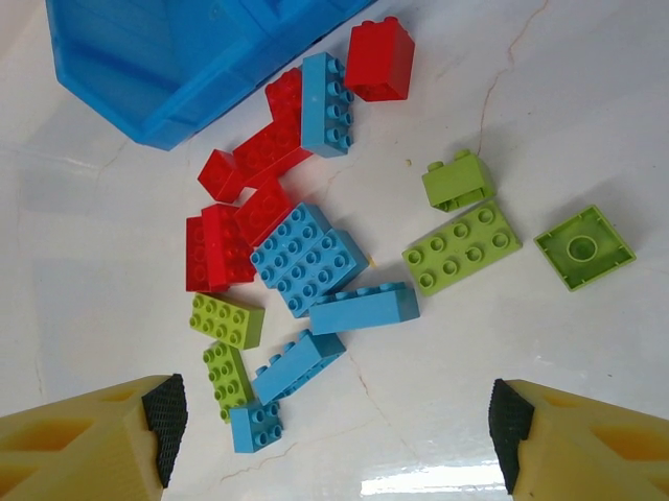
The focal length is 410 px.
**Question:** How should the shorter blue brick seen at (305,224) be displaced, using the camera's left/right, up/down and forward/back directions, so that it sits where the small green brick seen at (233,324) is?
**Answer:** Left 5.8 cm, down 7.6 cm and forward 3.1 cm

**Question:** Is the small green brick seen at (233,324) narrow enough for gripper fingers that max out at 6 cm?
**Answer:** Yes

